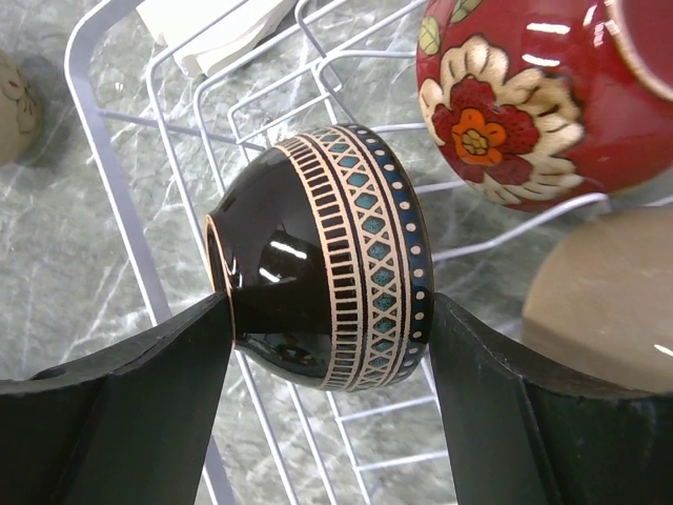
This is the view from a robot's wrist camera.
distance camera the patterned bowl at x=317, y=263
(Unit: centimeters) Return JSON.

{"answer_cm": 12.9}

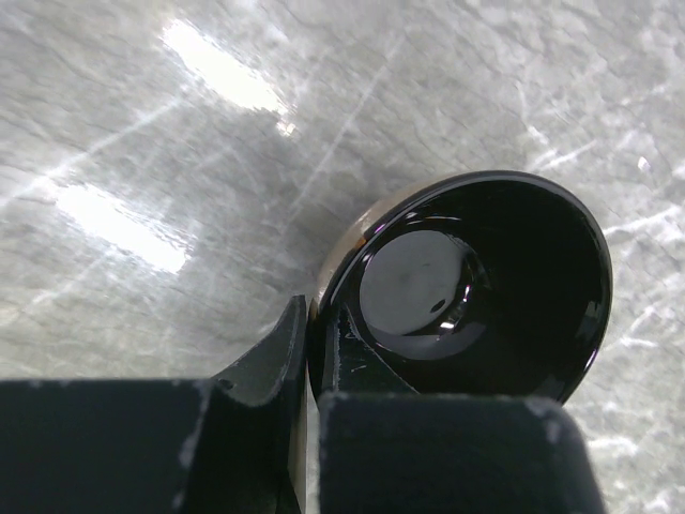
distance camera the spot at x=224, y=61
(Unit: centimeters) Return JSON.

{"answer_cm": 15.9}

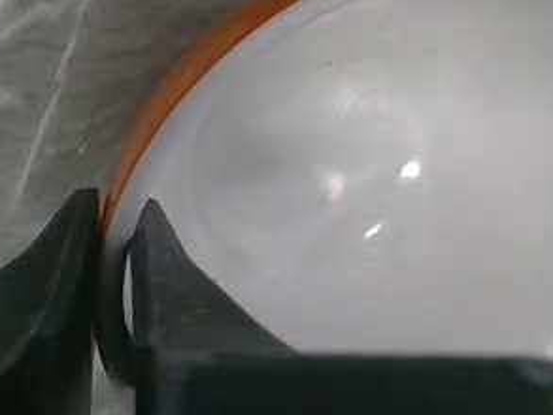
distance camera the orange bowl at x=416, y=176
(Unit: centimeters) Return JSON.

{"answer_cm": 19.2}

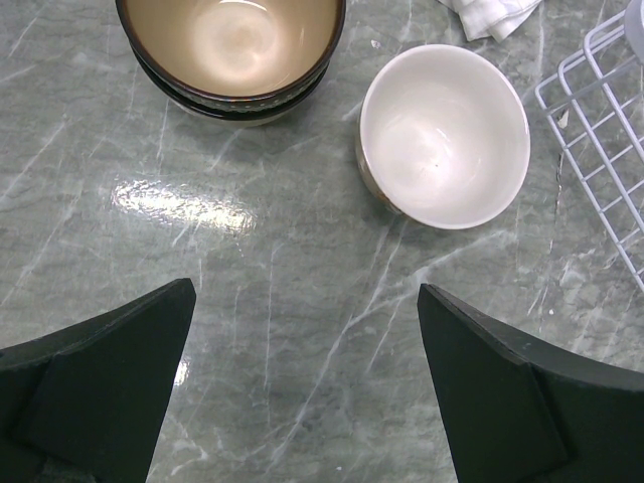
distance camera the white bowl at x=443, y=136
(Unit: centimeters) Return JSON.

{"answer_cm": 28.8}

